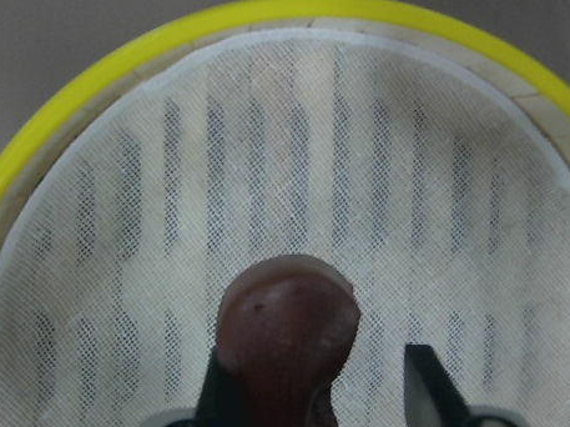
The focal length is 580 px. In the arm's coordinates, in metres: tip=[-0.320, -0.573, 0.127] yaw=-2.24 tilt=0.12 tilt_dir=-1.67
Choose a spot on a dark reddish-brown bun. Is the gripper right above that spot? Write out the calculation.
Dark reddish-brown bun: pixel (288, 326)
Going straight down, the gripper lands at: (321, 379)
Gap right in the image ~ -0.012 m
Gap up in the image ~ 0.023 m
Image right, in the arm's axes = (cos(yaw), sin(yaw)) = (cos(-2.24), sin(-2.24)) = (-0.620, -0.784)
Image up, in the arm's axes = (-sin(yaw), cos(yaw)) = (0.784, -0.620)
Move = gap right * image right + gap up * image up = -0.012 * (-0.620, -0.784) + 0.023 * (0.784, -0.620) = (0.025, -0.005) m
Goal = tip + move = (-0.320, -0.573) + (0.025, -0.005) = (-0.295, -0.578) m
Distance to move = sqrt(0.025**2 + (-0.005)**2) = 0.025 m
Lined up (within 0.02 m)? 0.025 >= 0.02, so no
